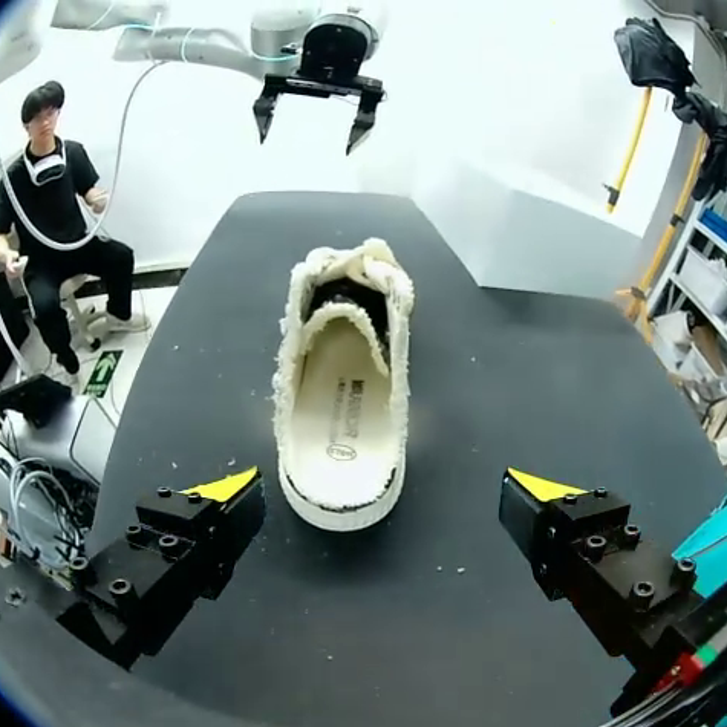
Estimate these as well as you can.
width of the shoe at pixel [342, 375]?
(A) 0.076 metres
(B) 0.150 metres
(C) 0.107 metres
A
